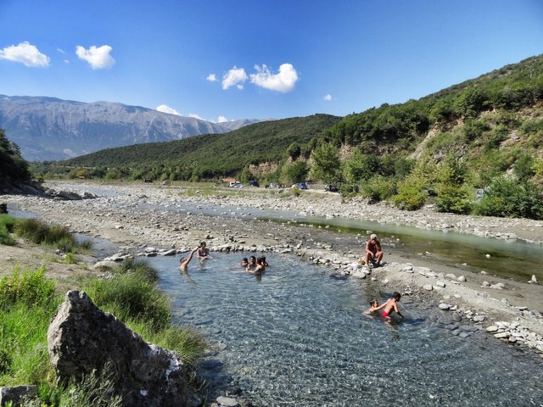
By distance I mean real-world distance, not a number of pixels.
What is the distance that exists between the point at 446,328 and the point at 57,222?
2673 centimetres

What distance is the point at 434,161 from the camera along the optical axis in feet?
185

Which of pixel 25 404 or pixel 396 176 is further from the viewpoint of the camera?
pixel 396 176

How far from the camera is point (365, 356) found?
27.0ft

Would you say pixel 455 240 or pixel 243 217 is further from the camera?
pixel 243 217

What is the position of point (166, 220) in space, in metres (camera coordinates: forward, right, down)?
(30.42, -9.78, 1.62)

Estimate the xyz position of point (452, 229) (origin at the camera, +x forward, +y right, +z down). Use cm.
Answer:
(2938, 1632, 233)

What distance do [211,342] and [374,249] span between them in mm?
11122

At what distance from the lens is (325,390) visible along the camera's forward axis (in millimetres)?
6797

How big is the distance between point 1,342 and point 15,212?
34.1 m

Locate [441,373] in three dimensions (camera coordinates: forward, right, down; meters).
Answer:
(7.70, 4.02, 4.02)

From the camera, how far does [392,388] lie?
6.97 metres

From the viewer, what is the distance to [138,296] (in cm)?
852

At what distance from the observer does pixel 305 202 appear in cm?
5456

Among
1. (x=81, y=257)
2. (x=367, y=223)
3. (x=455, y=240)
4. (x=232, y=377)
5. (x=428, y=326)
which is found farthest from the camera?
(x=367, y=223)

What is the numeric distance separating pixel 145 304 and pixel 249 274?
7098 mm

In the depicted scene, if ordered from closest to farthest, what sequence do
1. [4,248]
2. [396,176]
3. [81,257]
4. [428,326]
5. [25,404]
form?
[25,404] → [428,326] → [4,248] → [81,257] → [396,176]

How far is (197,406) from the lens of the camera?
18.3 ft

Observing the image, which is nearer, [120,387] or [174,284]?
[120,387]

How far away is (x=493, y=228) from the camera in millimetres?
28172

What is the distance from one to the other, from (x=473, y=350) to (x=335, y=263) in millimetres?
8586

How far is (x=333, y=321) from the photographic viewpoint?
33.6ft

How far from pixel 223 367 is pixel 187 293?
529 centimetres
